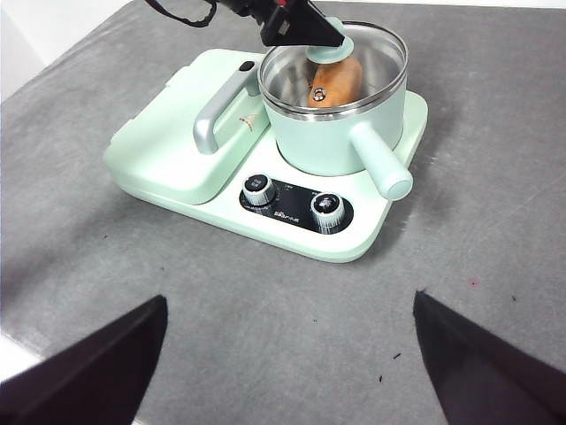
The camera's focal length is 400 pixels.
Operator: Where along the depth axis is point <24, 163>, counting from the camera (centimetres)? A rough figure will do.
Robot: 67 cm
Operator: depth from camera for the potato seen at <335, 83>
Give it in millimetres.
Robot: 412 mm
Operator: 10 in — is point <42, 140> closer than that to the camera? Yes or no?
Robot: No
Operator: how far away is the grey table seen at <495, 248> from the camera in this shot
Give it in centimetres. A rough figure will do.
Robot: 42 cm
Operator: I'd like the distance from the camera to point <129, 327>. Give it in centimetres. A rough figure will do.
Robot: 10 cm
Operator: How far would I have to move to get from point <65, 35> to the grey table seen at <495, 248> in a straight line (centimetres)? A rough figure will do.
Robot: 144 cm
